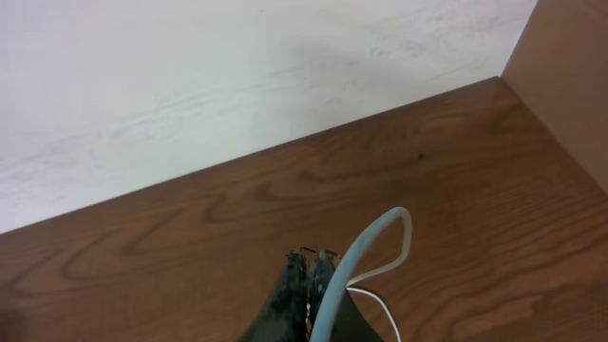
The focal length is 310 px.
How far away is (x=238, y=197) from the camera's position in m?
0.50

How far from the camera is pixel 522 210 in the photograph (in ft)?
1.39

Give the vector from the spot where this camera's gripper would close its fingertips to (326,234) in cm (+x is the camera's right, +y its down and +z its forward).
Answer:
(3.7, 6.0, 35.6)

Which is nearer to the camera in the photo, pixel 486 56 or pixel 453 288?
pixel 453 288

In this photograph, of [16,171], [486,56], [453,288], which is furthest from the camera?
[486,56]

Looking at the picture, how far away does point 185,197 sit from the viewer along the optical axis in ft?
1.70

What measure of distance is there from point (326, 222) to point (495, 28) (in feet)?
1.25

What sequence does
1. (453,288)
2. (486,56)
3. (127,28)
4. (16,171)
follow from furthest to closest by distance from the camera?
(486,56), (16,171), (453,288), (127,28)

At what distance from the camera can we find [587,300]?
36.2 cm

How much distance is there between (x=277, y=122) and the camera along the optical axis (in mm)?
493

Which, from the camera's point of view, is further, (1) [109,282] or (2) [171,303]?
(1) [109,282]

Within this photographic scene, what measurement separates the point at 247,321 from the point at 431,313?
0.775 feet

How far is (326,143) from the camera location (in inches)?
20.84

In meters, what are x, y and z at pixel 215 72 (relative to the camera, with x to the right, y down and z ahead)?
(-0.108, -0.122, 0.387)

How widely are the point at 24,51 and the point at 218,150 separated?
0.26 metres

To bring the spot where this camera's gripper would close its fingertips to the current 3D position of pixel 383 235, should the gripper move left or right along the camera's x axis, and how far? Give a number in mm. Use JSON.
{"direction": "right", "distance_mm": 117}

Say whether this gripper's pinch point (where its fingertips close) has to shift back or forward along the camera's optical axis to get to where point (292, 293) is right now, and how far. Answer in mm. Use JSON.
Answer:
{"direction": "back", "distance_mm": 21}

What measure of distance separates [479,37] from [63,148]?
2.031ft

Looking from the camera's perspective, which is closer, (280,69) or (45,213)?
(280,69)

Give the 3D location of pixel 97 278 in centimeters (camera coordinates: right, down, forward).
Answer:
(-31.3, 16.8, 46.9)

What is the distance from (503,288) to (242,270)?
1.123ft

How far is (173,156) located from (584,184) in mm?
608

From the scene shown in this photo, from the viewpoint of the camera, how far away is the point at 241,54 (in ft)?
1.23

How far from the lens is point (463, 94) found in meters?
0.54

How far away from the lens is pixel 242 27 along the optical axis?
1.138 ft

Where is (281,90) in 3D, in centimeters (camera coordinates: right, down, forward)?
(-2.8, -11.2, 44.0)

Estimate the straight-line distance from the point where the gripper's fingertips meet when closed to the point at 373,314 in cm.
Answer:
34.3
